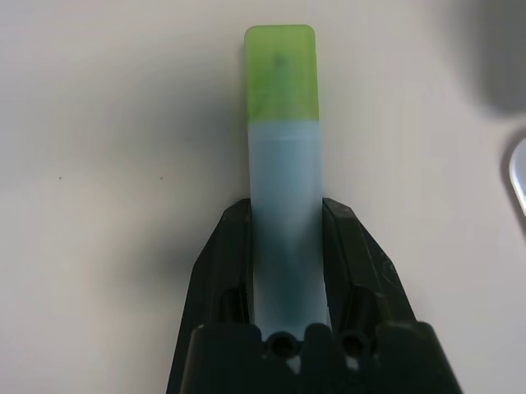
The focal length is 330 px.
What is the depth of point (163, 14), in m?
0.126
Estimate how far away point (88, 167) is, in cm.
11.9
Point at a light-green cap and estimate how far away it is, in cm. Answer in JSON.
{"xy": [280, 52], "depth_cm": 10.6}
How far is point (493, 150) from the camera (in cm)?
12.9
